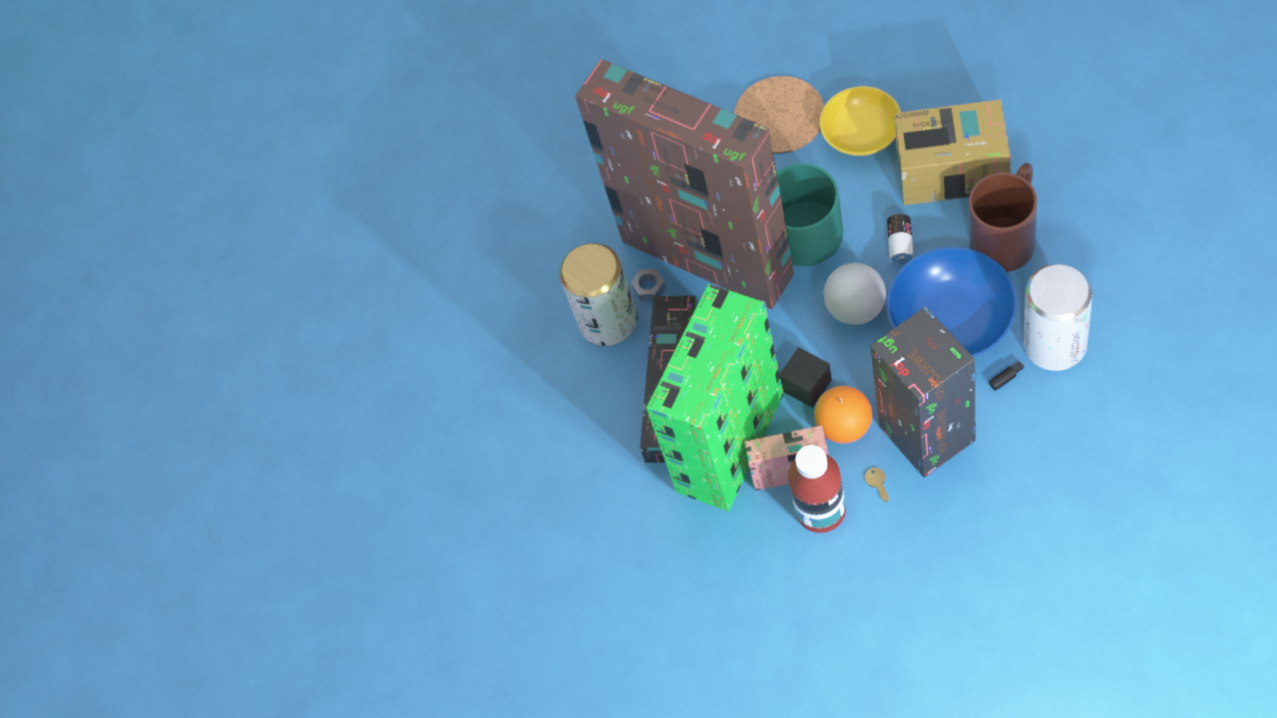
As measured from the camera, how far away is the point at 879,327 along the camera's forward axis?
2.125m

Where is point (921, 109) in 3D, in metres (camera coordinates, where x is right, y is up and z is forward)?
(0.324, 0.286, 2.242)

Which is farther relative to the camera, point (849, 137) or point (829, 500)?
point (849, 137)

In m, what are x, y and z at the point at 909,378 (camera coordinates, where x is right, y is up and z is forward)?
(0.260, -0.019, 1.880)

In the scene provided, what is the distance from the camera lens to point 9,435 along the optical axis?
7.334 ft

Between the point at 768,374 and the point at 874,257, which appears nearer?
the point at 768,374

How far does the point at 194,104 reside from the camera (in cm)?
240.9

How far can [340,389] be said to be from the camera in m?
2.195

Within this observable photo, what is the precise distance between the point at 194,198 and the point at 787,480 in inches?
32.02

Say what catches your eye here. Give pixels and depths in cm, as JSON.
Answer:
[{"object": "ball", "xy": [854, 293], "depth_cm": 207.7}, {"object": "mug", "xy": [810, 212], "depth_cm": 219.8}]

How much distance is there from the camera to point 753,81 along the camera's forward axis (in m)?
2.295

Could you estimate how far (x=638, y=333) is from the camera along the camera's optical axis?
7.112 feet

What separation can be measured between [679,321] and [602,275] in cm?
11.1

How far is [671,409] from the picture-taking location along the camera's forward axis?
1883 millimetres

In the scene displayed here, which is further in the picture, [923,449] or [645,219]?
[645,219]

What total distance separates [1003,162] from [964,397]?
31.8 centimetres

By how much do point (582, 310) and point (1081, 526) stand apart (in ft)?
1.858

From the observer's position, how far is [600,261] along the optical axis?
6.805ft
